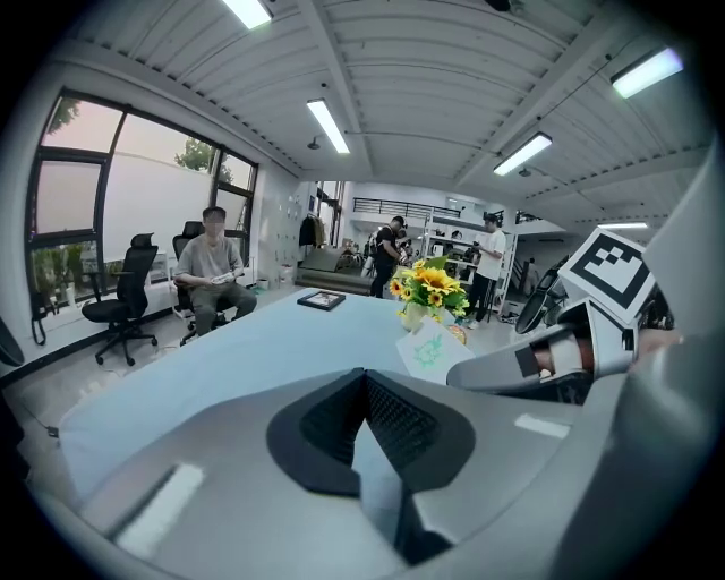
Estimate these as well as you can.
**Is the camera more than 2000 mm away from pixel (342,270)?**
Yes.

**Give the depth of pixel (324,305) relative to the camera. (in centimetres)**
51.9 cm.

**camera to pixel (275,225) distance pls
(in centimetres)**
297.1 cm.

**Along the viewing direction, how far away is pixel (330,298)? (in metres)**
0.597 m.

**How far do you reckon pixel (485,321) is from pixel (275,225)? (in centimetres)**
438.4 cm.

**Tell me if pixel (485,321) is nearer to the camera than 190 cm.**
No.

